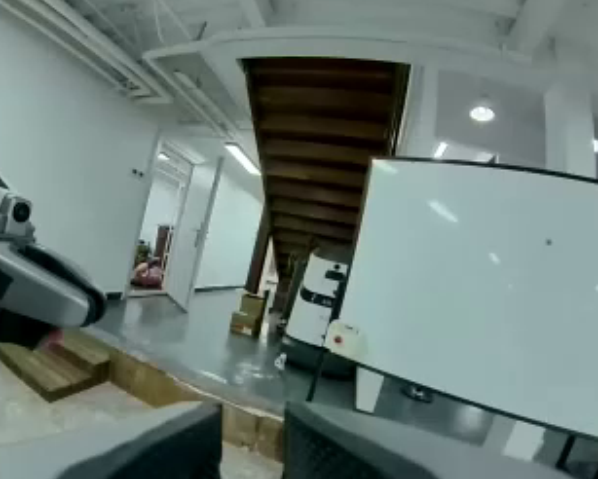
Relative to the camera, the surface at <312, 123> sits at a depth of 2.7m.
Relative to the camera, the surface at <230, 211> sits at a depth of 4.9m.
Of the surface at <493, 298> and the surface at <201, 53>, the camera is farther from the surface at <201, 53>.
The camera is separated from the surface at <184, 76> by 2.4m.
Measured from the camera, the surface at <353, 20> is 1.9m away.
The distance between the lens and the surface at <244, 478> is 1.3m.
